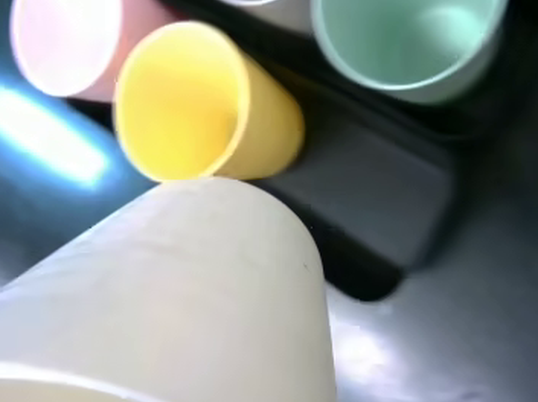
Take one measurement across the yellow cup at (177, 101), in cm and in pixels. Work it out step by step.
Actual span ≈ 9.1 cm
Edge pixels: (114, 103), (292, 98)
Span in pixels = √((292 - 114)² + (103 - 98)²) = 178 px
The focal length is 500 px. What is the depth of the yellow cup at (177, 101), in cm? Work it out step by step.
Distance = focal length × actual span / span in pixels = 500 × 9.1 / 178 = 25.6 cm
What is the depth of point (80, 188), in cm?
36.7
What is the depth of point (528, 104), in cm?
25.7
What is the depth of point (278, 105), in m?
0.253
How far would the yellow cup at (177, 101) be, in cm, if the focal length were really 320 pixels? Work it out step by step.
Distance = focal length × actual span / span in pixels = 320 × 9.1 / 178 = 16.4 cm
